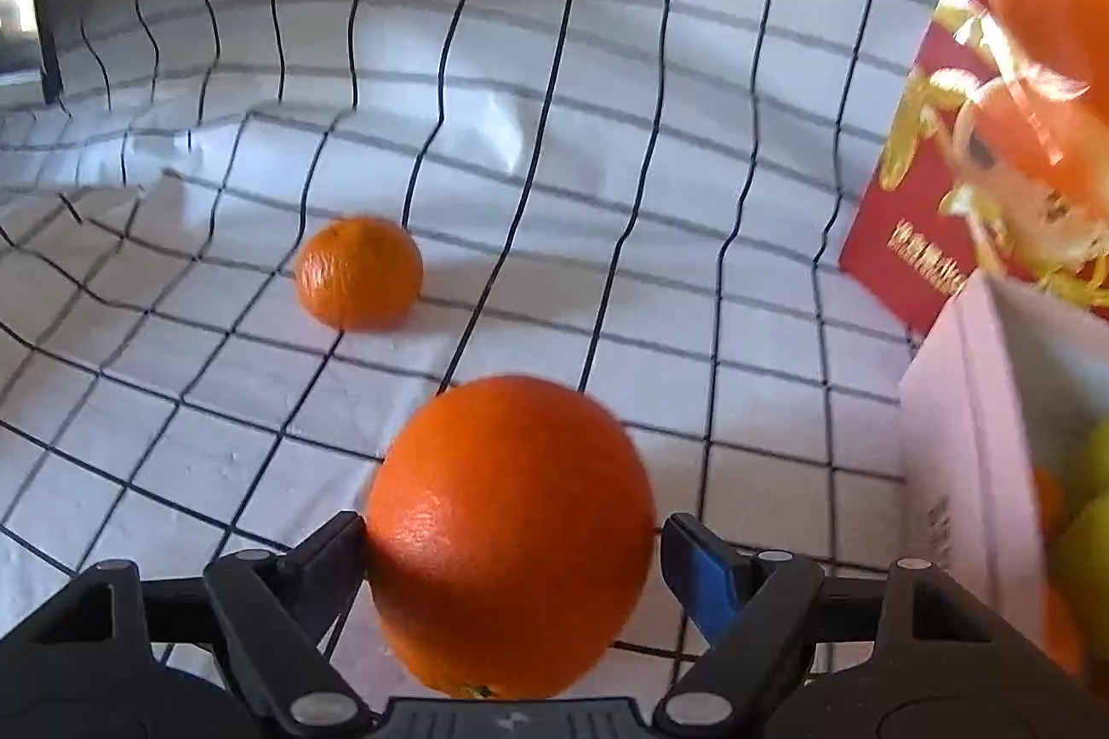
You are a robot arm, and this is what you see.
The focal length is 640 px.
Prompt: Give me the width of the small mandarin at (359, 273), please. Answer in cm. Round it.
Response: 5 cm

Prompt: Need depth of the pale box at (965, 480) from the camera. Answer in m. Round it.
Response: 0.15 m

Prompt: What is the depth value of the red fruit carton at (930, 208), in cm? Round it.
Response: 22 cm

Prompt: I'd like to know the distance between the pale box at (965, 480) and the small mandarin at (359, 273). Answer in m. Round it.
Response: 0.21 m

